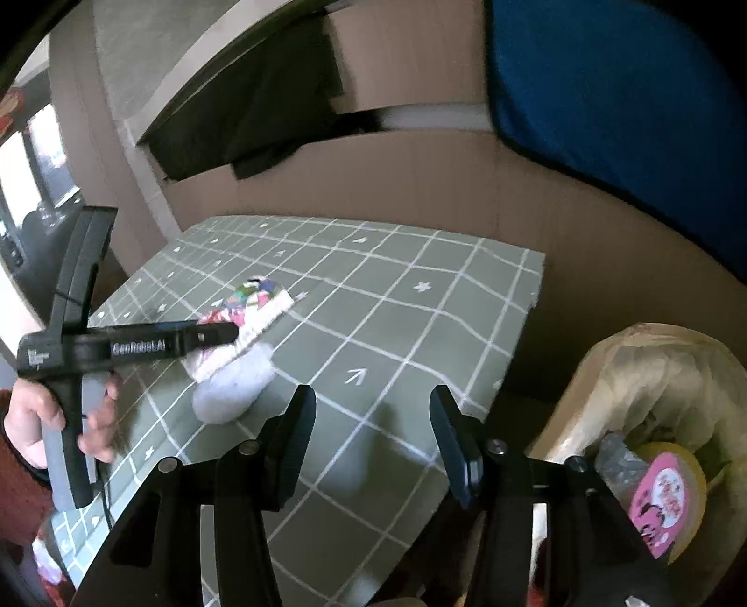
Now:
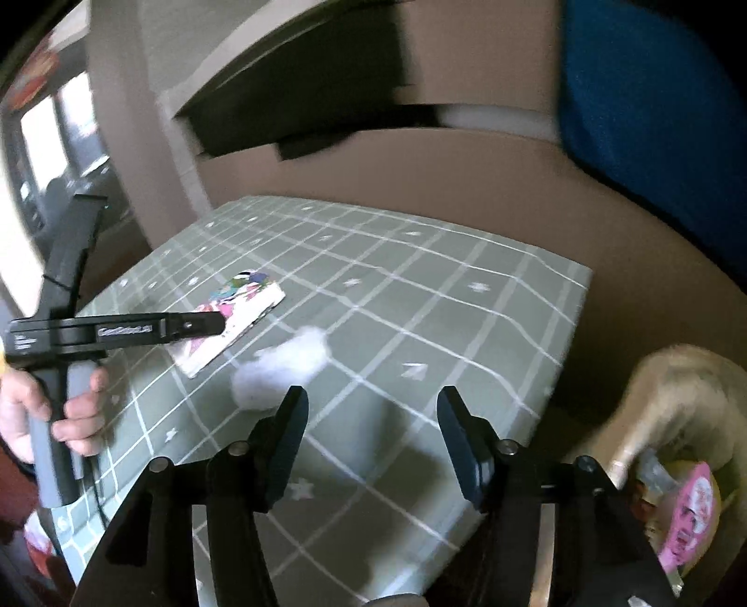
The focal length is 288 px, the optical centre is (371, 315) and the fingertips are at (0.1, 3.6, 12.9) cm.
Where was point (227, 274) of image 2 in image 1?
[190, 299]
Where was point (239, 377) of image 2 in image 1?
[199, 393]
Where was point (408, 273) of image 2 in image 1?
[353, 281]
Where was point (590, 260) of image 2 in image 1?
[542, 245]
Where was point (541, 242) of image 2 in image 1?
[490, 233]
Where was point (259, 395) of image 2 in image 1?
[216, 409]
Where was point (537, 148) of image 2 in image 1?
[474, 139]
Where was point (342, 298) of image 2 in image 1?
[291, 312]
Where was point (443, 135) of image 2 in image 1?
[382, 138]
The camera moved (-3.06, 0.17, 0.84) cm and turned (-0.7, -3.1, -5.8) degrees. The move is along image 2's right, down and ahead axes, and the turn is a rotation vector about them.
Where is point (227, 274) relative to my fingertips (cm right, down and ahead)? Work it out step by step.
Match in image 1: (190, 299)
Lens distortion: too large to triangulate
Depth by eye ≈ 30.1 cm
Right of the camera ≈ -16.7 cm
Down from the camera ≈ -4.7 cm
Offset = (right, down, depth) - fingertips = (-16.7, -4.7, 30.1) - (0.1, 3.6, 12.9) = (-16.8, -8.3, 17.2) cm
Is that point where the fingertips would close? no
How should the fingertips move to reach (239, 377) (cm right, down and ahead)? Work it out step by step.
Match in image 1: (199, 393)
Lens distortion: too large to triangulate
Depth by eye ≈ 19.0 cm
Right of the camera ≈ -9.6 cm
Down from the camera ≈ 4.5 cm
Offset = (right, down, depth) - fingertips = (-9.6, 4.5, 19.0) - (0.1, 3.6, 12.9) = (-9.7, 0.9, 6.1) cm
Is that point where the fingertips would close? no
